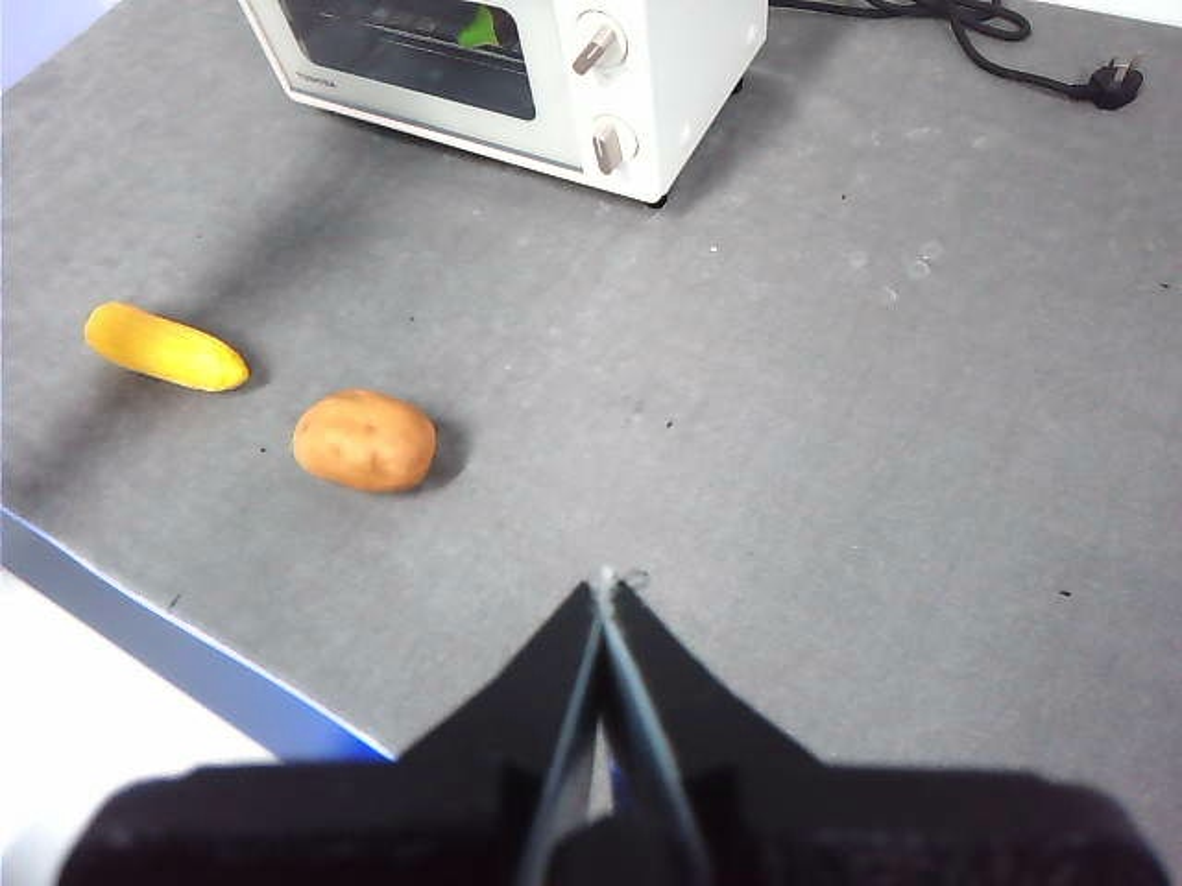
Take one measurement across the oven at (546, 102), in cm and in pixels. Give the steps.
Real span ≈ 36.8 cm
Edges: (296, 102), (726, 102)
Apparent span = 726 - 296 = 430 px
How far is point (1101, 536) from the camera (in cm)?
47.9
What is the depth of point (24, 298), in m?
0.669
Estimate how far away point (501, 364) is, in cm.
58.8
